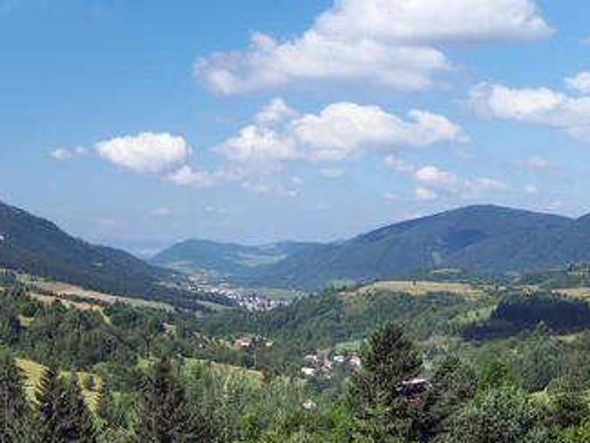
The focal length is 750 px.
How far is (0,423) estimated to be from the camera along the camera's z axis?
75155mm

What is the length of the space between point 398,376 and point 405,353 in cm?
259

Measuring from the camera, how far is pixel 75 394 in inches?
2968

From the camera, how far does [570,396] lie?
226ft

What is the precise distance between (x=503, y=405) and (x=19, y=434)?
4583 cm

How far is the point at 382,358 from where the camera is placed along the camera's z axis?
7835 cm

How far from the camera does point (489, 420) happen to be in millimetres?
62509

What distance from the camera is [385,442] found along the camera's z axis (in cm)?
7172

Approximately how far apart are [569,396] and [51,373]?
166 feet

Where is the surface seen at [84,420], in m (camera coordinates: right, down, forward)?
(-22.05, 20.84, 76.10)

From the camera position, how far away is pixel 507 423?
205ft

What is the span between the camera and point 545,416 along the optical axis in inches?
2608

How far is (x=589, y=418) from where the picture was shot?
6834 cm

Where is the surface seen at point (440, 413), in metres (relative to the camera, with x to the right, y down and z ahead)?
(15.12, 20.10, 78.17)

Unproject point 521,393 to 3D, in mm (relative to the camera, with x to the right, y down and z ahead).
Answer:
(20297, 15473, 67603)
